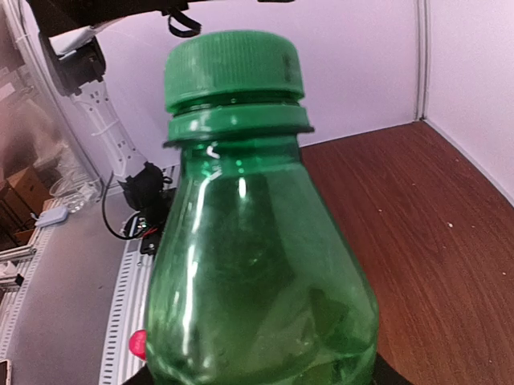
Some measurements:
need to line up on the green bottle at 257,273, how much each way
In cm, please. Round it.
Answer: left by 0 cm, up by 5 cm
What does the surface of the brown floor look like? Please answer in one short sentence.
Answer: It has a streaky, wood-like grain.
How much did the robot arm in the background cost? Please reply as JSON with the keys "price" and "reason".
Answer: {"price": null, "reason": "The photo doesn't show what the robot arm cost."}
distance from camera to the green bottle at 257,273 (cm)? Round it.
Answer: 5 cm
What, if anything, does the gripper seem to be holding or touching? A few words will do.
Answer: A green bottle
